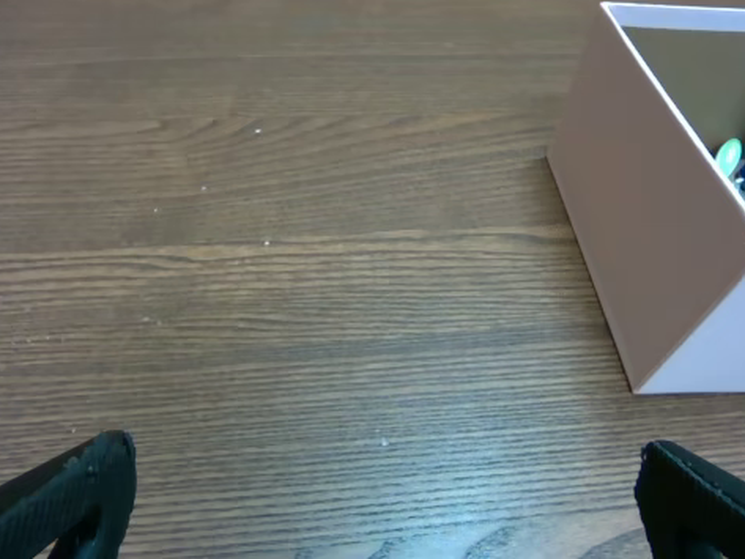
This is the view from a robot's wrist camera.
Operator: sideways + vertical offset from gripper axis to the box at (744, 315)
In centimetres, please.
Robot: 13.4 centimetres right, then 2.5 centimetres down.
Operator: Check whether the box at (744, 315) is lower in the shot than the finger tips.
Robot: No.
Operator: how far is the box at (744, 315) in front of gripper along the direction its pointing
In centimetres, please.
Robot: Approx. 9.5 centimetres.
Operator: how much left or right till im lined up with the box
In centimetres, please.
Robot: 13.4 centimetres right.
